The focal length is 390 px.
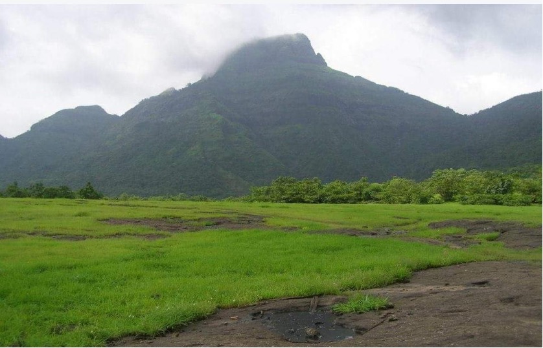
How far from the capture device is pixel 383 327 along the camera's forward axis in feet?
24.0

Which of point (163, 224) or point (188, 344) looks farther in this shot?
point (163, 224)

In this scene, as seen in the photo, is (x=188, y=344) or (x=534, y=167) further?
(x=534, y=167)

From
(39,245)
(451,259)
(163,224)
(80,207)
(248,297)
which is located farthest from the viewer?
(80,207)

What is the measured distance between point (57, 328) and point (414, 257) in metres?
11.5

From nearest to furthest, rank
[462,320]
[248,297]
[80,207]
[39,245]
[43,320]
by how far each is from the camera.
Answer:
[462,320]
[43,320]
[248,297]
[39,245]
[80,207]

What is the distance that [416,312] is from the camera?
7.93 metres

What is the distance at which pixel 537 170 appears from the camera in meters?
59.8

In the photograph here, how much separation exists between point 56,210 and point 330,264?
26820 mm

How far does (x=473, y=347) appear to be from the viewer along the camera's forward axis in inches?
208

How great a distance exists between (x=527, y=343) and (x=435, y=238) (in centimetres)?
1578

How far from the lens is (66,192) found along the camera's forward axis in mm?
58031

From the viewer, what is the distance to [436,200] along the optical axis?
170 feet

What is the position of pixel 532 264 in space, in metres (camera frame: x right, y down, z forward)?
(7.26, 2.53, 10.79)

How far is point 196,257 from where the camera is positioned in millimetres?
15219

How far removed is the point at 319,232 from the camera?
73.1 ft

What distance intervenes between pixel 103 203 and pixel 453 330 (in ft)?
137

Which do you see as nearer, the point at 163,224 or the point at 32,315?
the point at 32,315

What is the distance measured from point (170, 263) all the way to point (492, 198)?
137 ft

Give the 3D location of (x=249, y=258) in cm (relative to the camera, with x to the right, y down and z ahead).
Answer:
(-85, 320, 1471)

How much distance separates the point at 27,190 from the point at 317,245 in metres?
58.1

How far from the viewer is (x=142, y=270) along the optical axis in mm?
12945

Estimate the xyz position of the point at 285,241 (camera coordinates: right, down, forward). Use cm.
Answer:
(65, 316, 1814)
